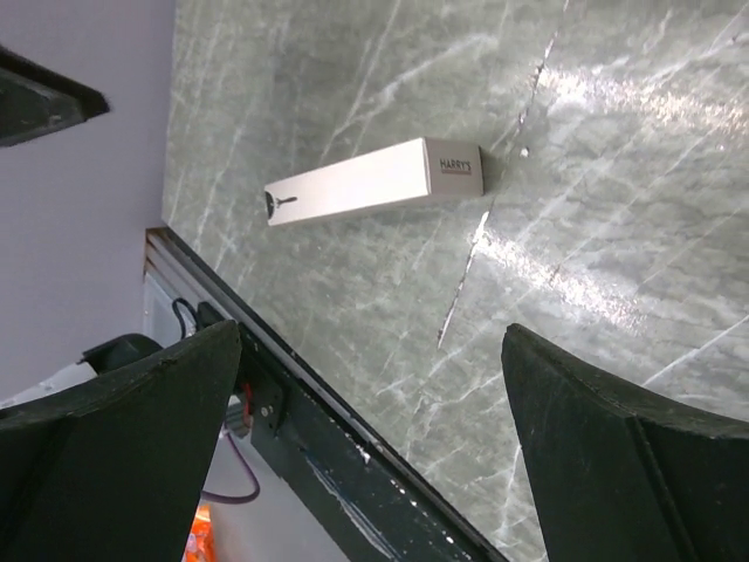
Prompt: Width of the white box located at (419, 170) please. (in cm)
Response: 3.3 cm

